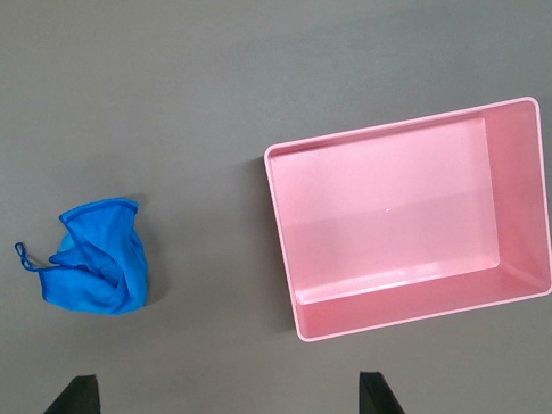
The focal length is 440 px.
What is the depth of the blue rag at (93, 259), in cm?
64.5
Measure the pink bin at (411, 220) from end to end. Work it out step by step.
Real size ≈ 33.7 cm
Edge pixels: (282, 245), (546, 195)
Size in pixels = √((546 - 282)² + (245 - 195)²) = 269 px
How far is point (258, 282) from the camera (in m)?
0.629
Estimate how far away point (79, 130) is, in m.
0.593
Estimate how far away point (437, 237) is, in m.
0.622
